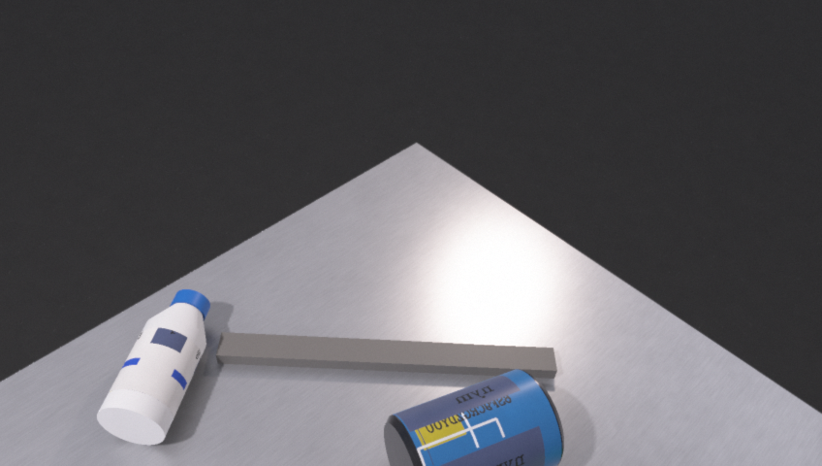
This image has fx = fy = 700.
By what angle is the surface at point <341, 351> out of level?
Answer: approx. 0 degrees
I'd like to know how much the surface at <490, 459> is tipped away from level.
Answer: approx. 47 degrees
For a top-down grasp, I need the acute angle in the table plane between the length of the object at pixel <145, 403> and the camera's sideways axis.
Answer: approx. 81 degrees
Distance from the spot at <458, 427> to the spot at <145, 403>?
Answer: approx. 22.0 centimeters
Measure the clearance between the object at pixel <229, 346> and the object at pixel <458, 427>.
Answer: approx. 3.1 centimeters
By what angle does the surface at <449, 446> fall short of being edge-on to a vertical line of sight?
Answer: approx. 72 degrees
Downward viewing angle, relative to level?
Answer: approx. 45 degrees
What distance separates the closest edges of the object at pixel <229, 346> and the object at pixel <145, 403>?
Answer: approx. 1.0 centimeters
